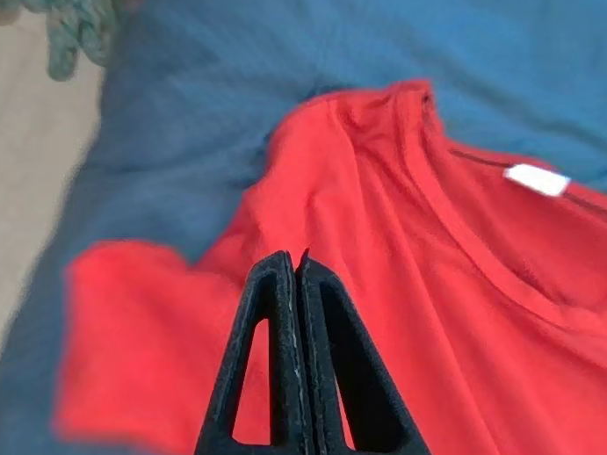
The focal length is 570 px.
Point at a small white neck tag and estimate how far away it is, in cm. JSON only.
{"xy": [538, 181], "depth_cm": 32.0}
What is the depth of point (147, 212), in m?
0.305
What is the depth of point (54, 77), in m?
1.028
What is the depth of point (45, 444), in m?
0.275
